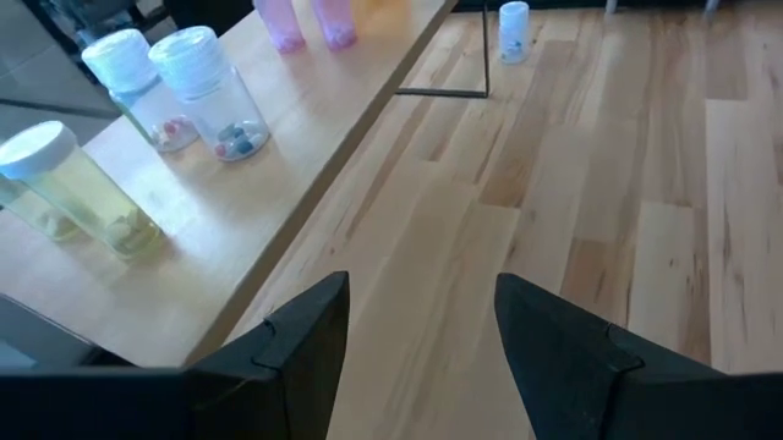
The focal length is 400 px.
Scanning upward from the bottom edge of the image, which of the pink bottle seen at <273, 18> or the white cap seen at <37, 150> do you hit first? -> the white cap
If an object sitting exactly at the photo's centre swapped places with the white cap seen at <37, 150>, which way would that object move, left or right? -> left
